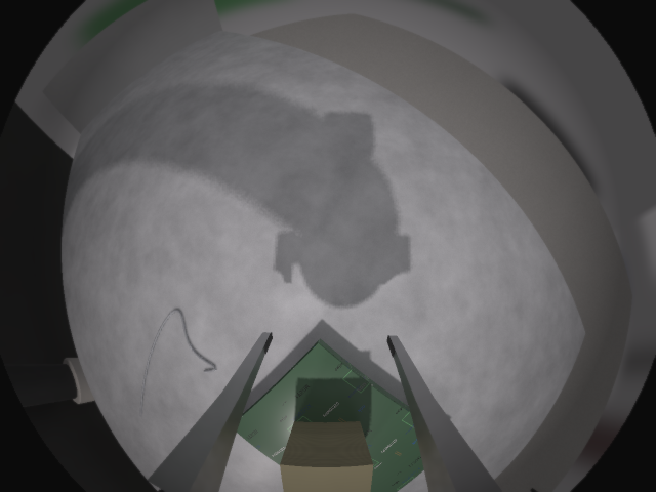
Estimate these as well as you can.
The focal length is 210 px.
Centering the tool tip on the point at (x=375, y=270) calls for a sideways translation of 4 cm right.
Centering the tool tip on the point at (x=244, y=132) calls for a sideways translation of 13 cm left.
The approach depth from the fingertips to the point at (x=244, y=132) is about 18 cm.
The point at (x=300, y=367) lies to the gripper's left.
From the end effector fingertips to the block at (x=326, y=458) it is 9 cm.
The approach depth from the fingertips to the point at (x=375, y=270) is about 8 cm.
